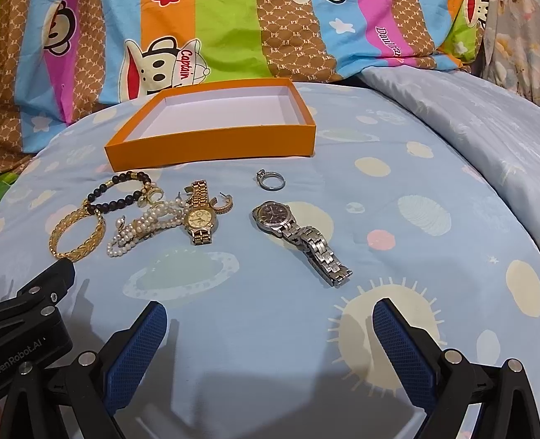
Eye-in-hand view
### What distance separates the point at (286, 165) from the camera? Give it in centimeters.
Maybe 22.9 cm.

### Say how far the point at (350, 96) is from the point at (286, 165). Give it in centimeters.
27.1 cm or so.

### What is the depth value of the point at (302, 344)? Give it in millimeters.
117 mm, roughly.

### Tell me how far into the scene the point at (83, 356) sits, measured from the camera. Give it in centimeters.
Maybe 5.9 cm.

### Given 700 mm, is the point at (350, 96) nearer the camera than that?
yes

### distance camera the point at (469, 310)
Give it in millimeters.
120 mm.

